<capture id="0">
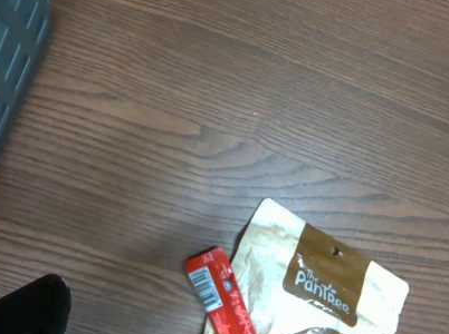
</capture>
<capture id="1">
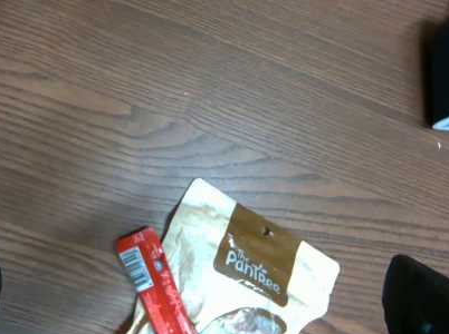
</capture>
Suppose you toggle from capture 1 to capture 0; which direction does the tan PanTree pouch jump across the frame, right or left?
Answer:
right
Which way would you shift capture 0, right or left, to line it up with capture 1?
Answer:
left
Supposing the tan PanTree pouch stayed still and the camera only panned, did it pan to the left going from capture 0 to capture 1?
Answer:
no
